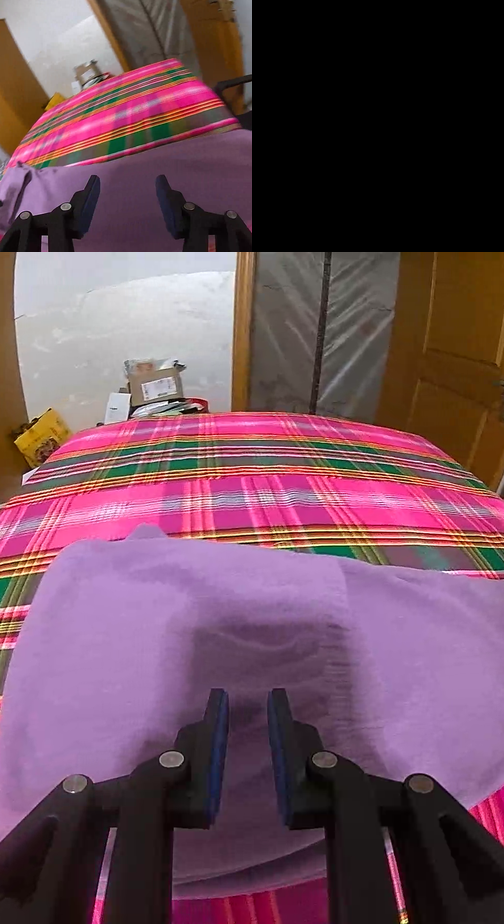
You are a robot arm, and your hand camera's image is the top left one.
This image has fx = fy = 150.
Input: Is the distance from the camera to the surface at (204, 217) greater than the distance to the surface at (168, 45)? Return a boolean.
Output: false
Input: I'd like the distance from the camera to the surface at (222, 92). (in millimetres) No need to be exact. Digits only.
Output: 502
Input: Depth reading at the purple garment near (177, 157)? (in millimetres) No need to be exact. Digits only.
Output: 171
